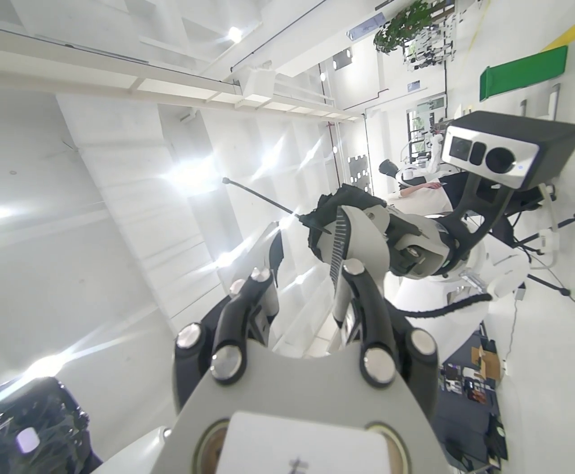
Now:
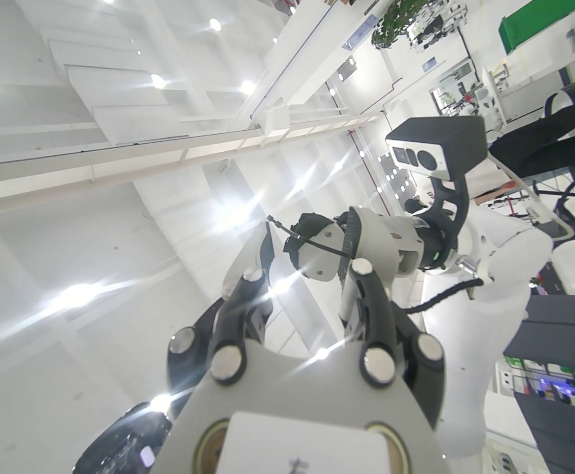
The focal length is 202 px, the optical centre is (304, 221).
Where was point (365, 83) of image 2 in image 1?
[355, 81]
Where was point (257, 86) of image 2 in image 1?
[246, 37]
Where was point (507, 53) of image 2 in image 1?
[480, 99]
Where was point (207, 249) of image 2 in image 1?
[145, 204]
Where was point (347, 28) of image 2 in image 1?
[355, 16]
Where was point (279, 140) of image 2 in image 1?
[257, 107]
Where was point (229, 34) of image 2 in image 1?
out of view
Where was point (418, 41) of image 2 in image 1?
[412, 60]
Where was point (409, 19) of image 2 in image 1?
[412, 34]
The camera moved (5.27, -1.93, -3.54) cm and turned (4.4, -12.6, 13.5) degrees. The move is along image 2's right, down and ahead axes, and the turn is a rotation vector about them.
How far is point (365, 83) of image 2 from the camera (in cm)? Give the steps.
In image 1: (355, 81)
Lens distortion: small
Without the rotation = (355, 81) rotated by (-4.4, 12.6, -13.5) degrees = (367, 82)
Parallax in x = 367 - 365 = 2 px, too small to triangulate
Estimated depth ≈ 618.8 cm
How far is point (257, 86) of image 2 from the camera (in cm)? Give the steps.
In image 1: (246, 37)
Lens distortion: small
Without the rotation = (246, 37) rotated by (-4.4, 12.6, -13.5) degrees = (259, 84)
Parallax in x = 259 - 257 = 2 px, too small to triangulate
Estimated depth ≈ 463.9 cm
